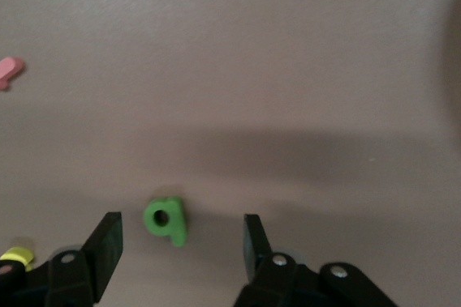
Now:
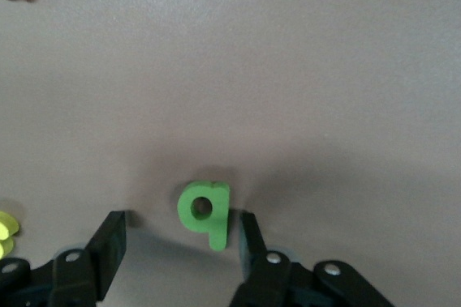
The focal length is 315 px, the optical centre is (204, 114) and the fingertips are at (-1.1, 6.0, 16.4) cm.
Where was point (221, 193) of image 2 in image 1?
[172, 205]
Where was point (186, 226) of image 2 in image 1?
[153, 233]
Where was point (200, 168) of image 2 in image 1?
[156, 188]
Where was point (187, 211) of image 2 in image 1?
[151, 222]
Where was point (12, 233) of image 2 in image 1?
[29, 261]
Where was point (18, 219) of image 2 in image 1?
[31, 249]
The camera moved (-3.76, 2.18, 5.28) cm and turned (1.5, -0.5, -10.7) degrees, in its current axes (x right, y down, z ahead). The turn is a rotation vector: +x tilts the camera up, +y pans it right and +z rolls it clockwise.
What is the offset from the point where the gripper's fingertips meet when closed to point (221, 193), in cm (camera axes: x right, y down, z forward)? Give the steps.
Match in image 1: (172, 205)
Lens distortion: small
With the camera's turn undone = (172, 205) rotated by (-1.5, 0.5, 10.7) degrees = (157, 207)
Shift in x = 157 - 221 = -64 px
Pixels from centre = 157 - 204 = -47 px
Depth = (focal length * move right - pixels from centre * move ahead) / shift = (315 * (-3.76) - (-47) * 5.28) / (-64) = (-1184.4 - (-248.16)) / (-64) = -936.24 / (-64) = 14.6 cm
Right of the camera = (x - centre x) * depth / focal length = (221 - 204) * 14.6 / 315 = 0.8 cm
Down from the camera = (y - centre y) * depth / focal length = (193 - 114) * 14.6 / 315 = 3.7 cm
From the fingertips = (right, down, depth) - fingertips = (0.8, 3.7, 14.6) - (-1.1, 6.0, 16.4) = (1.9, -2.3, -1.8) cm
Is that point where the fingertips would close? no
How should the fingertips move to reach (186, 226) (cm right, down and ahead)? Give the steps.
Match in image 1: (153, 233)
Lens distortion: small
With the camera's turn undone = (153, 233) rotated by (-1.5, 0.5, 10.7) degrees = (133, 231)
Shift in x = 133 - 186 = -53 px
Pixels from centre = 133 - 204 = -71 px
Depth = (focal length * move right - pixels from centre * move ahead) / shift = (315 * (-3.76) - (-71) * 5.28) / (-53) = (-1184.4 - (-374.88)) / (-53) = -809.52 / (-53) = 15.3 cm
Right of the camera = (x - centre x) * depth / focal length = (186 - 204) * 15.3 / 315 = -0.9 cm
Down from the camera = (y - centre y) * depth / focal length = (226 - 114) * 15.3 / 315 = 5.4 cm
From the fingertips = (right, down, depth) - fingertips = (-0.9, 5.4, 15.3) - (-1.1, 6.0, 16.4) = (0.2, -0.6, -1.1) cm
Is that point where the fingertips would close? yes
